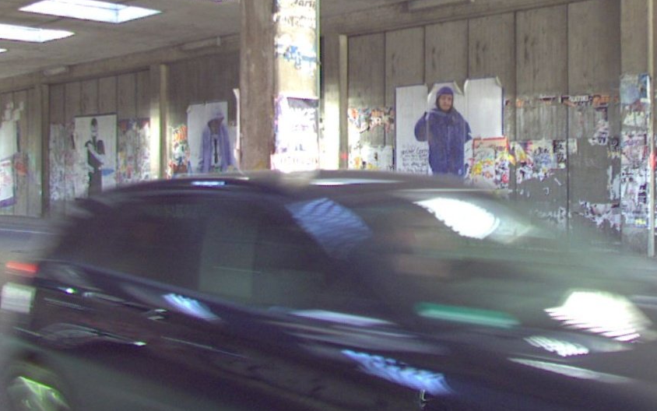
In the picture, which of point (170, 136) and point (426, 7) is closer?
point (426, 7)

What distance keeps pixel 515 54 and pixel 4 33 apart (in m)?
13.3

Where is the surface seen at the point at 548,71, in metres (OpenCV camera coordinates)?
(4.07, -2.41, 13.95)

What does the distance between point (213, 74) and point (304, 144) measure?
1450 cm

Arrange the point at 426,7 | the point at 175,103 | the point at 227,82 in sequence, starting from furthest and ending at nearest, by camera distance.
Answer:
the point at 175,103 > the point at 227,82 > the point at 426,7

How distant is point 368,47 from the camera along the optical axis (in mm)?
16993

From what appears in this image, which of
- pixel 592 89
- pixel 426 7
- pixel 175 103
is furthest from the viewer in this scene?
pixel 175 103

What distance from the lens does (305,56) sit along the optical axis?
6846mm

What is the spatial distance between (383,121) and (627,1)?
5.88 m

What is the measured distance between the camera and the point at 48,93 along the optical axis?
90.1ft

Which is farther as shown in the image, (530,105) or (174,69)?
(174,69)

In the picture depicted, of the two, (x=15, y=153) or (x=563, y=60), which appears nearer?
(x=563, y=60)

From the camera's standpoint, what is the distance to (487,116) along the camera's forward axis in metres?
14.9

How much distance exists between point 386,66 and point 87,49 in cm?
945

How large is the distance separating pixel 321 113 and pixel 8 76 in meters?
23.8

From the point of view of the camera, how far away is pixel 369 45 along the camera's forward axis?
17.0 metres

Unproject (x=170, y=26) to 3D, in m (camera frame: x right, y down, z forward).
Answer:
(-3.70, -4.13, 18.46)

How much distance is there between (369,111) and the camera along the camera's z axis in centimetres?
1702

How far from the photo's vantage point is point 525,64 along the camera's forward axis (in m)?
14.3

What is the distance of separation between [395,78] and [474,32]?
83.9 inches

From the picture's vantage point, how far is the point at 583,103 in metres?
13.5

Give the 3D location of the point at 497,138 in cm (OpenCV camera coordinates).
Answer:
(330, -127, 1479)

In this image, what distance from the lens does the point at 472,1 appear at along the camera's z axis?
14711 millimetres
